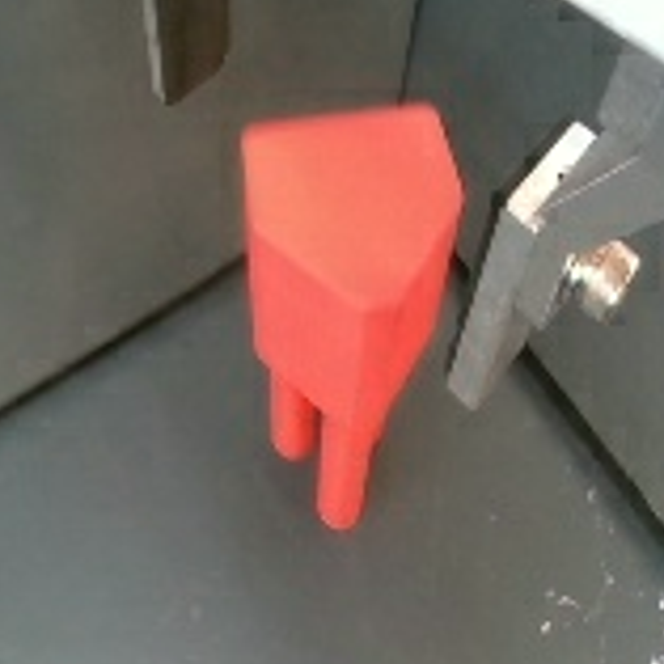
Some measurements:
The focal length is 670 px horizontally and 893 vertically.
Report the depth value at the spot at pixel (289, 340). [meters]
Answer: 0.173
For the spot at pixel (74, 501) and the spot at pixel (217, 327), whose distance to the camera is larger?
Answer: spot at pixel (217, 327)
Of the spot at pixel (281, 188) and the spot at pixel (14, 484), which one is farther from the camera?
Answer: spot at pixel (14, 484)
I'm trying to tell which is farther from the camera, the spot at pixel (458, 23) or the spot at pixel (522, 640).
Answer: spot at pixel (458, 23)
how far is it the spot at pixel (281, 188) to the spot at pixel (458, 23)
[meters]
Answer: 0.162
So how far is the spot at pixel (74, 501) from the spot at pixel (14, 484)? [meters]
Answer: 0.023
